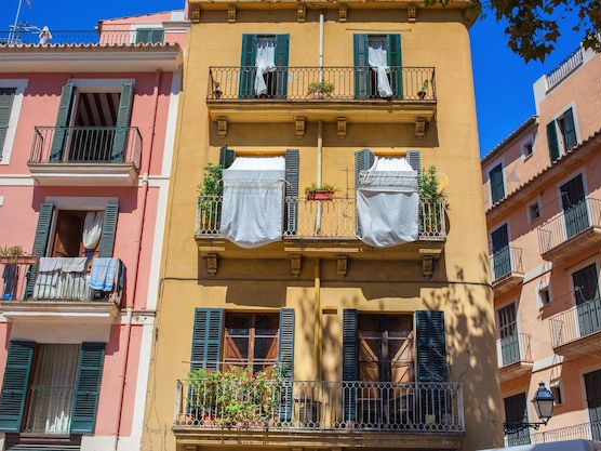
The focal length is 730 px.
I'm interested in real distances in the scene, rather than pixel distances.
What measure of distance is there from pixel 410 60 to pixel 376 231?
5.12 meters

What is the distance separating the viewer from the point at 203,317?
15.2m

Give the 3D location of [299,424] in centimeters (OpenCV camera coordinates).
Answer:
(-1, 378, 1388)

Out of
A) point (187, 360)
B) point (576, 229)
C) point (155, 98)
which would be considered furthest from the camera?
point (576, 229)

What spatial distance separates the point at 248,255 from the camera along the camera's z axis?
15.6 meters

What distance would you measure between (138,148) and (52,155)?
1967mm

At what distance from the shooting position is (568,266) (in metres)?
24.0

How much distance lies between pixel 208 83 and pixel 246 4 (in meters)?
2.50

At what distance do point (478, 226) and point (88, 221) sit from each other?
8.75 m

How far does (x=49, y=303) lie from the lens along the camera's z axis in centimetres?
1494

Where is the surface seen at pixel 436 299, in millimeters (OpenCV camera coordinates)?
(2849, 1544, 15323)

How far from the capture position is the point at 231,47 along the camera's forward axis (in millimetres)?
18258

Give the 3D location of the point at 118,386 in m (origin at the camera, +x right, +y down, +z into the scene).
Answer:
(-3.68, 3.25, 14.76)

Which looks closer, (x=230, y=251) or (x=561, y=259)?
(x=230, y=251)

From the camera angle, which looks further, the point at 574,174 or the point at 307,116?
the point at 574,174

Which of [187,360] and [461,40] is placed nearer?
[187,360]

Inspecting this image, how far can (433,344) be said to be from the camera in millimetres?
14754

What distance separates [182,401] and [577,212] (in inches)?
607

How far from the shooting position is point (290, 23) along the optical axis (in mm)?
18392

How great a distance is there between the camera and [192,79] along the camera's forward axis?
58.6 feet

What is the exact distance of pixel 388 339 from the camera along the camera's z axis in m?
15.3

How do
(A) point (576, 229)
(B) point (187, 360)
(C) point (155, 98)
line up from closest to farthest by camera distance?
(B) point (187, 360) → (C) point (155, 98) → (A) point (576, 229)

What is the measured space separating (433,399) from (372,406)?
126 centimetres
